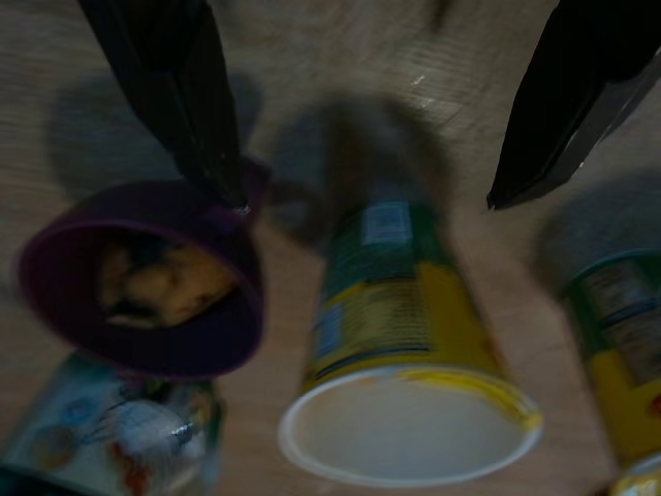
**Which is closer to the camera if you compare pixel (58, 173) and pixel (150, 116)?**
pixel (150, 116)

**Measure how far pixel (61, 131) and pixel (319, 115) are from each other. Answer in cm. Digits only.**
10.8

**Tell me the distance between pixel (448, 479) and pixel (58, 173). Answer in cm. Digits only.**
21.3

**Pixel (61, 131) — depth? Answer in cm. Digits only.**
16.8

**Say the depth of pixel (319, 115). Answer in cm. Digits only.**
16.6

